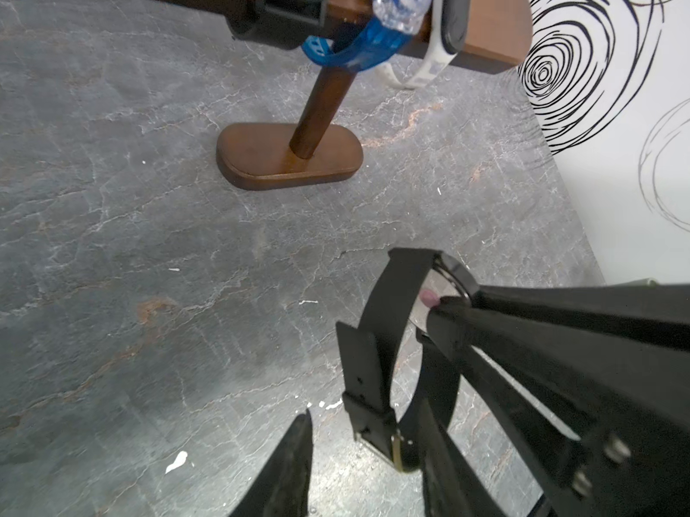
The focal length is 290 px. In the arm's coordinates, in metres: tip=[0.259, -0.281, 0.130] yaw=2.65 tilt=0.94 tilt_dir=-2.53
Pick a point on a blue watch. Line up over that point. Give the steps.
Blue watch: at (379, 42)
Where the gripper would land: (364, 424)
Error right in the image ≈ -0.003 m
Error up in the image ≈ 0.141 m
Image right, in the arm's axes = (cos(yaw), sin(yaw)) = (cos(2.65), sin(2.65)) = (-0.882, 0.472)
Image up, in the arm's axes = (-sin(yaw), cos(yaw)) = (-0.472, -0.882)
Move = error right × image right + error up × image up = -0.003 × (-0.882, 0.472) + 0.141 × (-0.472, -0.882) = (-0.064, -0.126) m
New position = tip + move = (0.259, -0.281) + (-0.064, -0.126) = (0.195, -0.407) m
Distance to move = √((-0.064)² + (-0.126)²) = 0.141 m
Lined up already (within 0.02 m)? 0.141 ≥ 0.02, so no
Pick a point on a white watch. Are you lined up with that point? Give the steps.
White watch: at (436, 60)
Where the gripper would land: (364, 424)
Error right in the image ≈ 0.030 m
Error up in the image ≈ 0.151 m
Image right, in the arm's axes = (cos(yaw), sin(yaw)) = (cos(2.65), sin(2.65)) = (-0.882, 0.472)
Image up, in the arm's axes = (-sin(yaw), cos(yaw)) = (-0.472, -0.882)
Move = error right × image right + error up × image up = 0.030 × (-0.882, 0.472) + 0.151 × (-0.472, -0.882) = (-0.098, -0.119) m
New position = tip + move = (0.259, -0.281) + (-0.098, -0.119) = (0.161, -0.400) m
Distance to move = √((-0.098)² + (-0.119)²) = 0.154 m
Lined up (within 0.02 m)? 0.154 ≥ 0.02, so no
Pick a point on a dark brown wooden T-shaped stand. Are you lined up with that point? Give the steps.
Dark brown wooden T-shaped stand: at (310, 151)
Where the gripper would land: (364, 424)
Error right in the image ≈ 0.009 m (measured parallel to the ground, though from here the point appears left of the landing spot)
Error up in the image ≈ 0.170 m
Image right, in the arm's axes = (cos(yaw), sin(yaw)) = (cos(2.65), sin(2.65)) = (-0.882, 0.472)
Image up, in the arm's axes = (-sin(yaw), cos(yaw)) = (-0.472, -0.882)
Move = error right × image right + error up × image up = 0.009 × (-0.882, 0.472) + 0.170 × (-0.472, -0.882) = (-0.088, -0.146) m
New position = tip + move = (0.259, -0.281) + (-0.088, -0.146) = (0.171, -0.427) m
Distance to move = √((-0.088)² + (-0.146)²) = 0.170 m
Lined up (within 0.02 m)? 0.170 ≥ 0.02, so no
